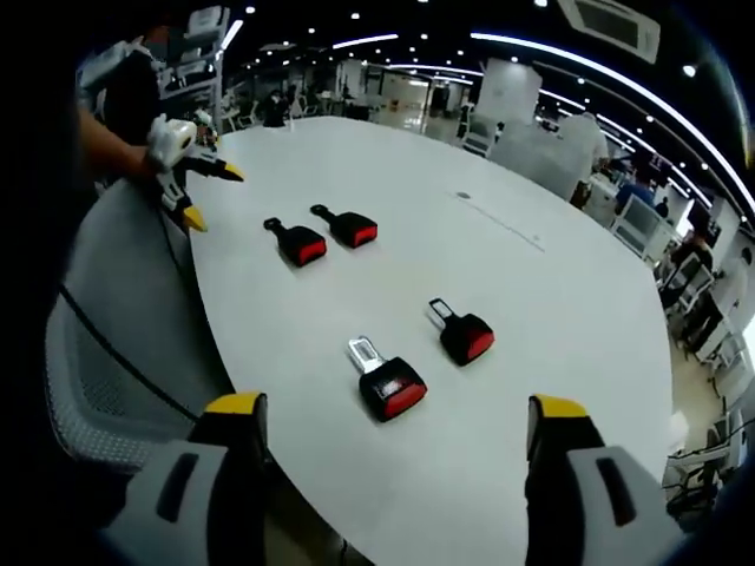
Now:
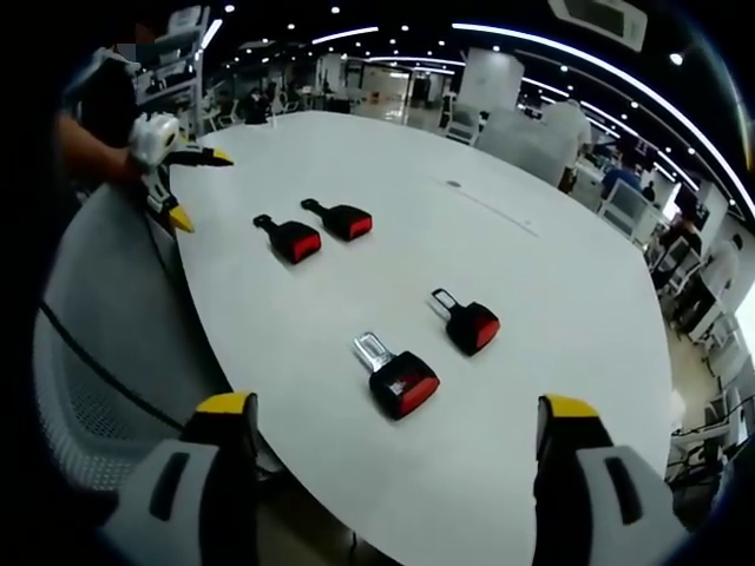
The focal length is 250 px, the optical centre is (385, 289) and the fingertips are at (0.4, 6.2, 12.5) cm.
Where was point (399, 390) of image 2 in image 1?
[386, 394]
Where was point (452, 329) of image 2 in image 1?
[445, 339]
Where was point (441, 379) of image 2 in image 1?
[429, 386]
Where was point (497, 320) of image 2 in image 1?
[491, 332]
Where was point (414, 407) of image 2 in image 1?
[401, 411]
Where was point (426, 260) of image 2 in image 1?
[428, 270]
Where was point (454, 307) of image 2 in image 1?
[450, 317]
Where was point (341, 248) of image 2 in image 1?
[346, 254]
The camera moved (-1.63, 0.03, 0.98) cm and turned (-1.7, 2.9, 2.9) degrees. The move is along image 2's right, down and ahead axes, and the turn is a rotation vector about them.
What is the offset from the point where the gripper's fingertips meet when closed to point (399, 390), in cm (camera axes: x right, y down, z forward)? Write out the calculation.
Same point in image 1: (386, 394)
Lens distortion: small
Without the rotation = (386, 394) rotated by (1.7, -2.9, -2.9) degrees = (378, 386)
Parallax in x = 378 − 399 = -21 px
Pixels from centre = 378 − 385 = -7 px
Depth = (focal length × move right − pixels from centre × move ahead) / parallax = (250 × (-1.63) − (-7) × 0.98) / (-21) = (-407.5 − (-6.86)) / (-21) = -400.64 / (-21) = 19.1 cm
Right of the camera ≈ 1.1 cm
Down from the camera ≈ 8.3 cm
Offset = (right, down, depth) − fingertips = (1.1, 8.3, 19.1) − (0.4, 6.2, 12.5) = (0.7, 2.1, 6.6) cm
Would the fingertips close on that exact spot? no
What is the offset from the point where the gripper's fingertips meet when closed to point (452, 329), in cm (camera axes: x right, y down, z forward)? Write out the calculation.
Same point in image 1: (445, 339)
Lens distortion: small
Without the rotation = (445, 339) rotated by (1.7, -2.9, -2.9) degrees = (434, 328)
Parallax in x = 434 − 452 = -18 px
Pixels from centre = 434 − 385 = 49 px
Depth = (focal length × move right − pixels from centre × move ahead) / parallax = (250 × (-1.63) − 49 × 0.98) / (-18) = (-407.5 − 48.02) / (-18) = -455.52 / (-18) = 25.3 cm
Right of the camera ≈ 7.0 cm
Down from the camera ≈ 4.3 cm
Offset = (right, down, depth) − fingertips = (7.0, 4.3, 25.3) − (0.4, 6.2, 12.5) = (6.6, -1.9, 12.8) cm
Would the fingertips close on that exact spot? no
